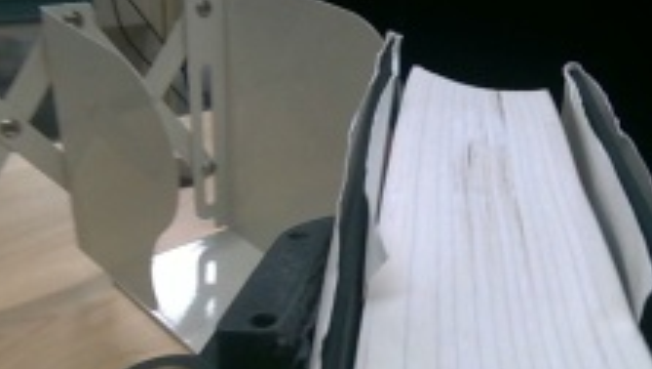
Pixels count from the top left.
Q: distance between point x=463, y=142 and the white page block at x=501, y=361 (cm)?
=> The distance is about 7.4 cm.
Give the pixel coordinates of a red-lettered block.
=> I don't see any red-lettered block in this image.
